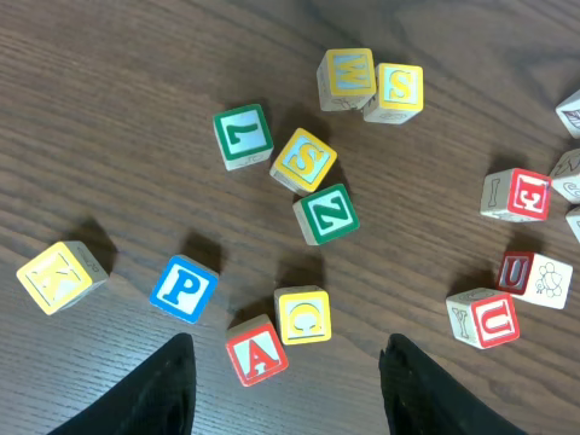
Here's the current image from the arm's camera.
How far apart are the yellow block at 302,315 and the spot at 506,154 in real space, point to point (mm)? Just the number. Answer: 197
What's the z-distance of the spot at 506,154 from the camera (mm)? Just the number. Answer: 294
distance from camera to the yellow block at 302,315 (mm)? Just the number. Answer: 233
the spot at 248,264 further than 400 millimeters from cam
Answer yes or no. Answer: No
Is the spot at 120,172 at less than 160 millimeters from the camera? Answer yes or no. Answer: No
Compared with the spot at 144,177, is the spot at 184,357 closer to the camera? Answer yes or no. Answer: Yes
